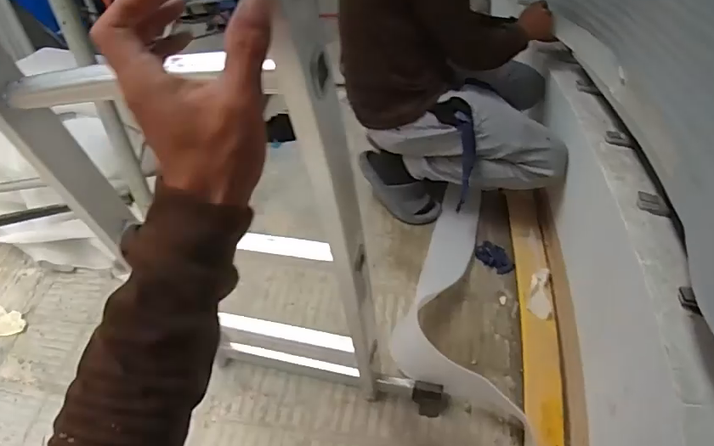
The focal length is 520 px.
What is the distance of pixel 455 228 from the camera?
4.596 ft

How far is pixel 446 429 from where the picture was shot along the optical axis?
3.083ft

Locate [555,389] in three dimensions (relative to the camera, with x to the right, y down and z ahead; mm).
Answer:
(438, 318, 1017)

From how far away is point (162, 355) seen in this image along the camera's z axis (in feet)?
0.92

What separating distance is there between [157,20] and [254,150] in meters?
0.11

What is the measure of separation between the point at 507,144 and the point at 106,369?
1062mm

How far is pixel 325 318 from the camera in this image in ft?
3.76

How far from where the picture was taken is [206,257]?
0.29 m

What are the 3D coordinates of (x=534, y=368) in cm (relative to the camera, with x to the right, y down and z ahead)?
(39.5, 28.6, 105.4)

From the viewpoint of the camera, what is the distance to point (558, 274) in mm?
1265

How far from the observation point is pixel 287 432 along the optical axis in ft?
3.10

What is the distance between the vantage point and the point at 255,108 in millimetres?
255

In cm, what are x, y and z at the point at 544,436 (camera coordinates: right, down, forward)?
(39.2, 38.6, 93.1)

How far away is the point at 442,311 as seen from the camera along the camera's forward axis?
3.901 ft

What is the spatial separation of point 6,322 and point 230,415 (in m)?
0.74
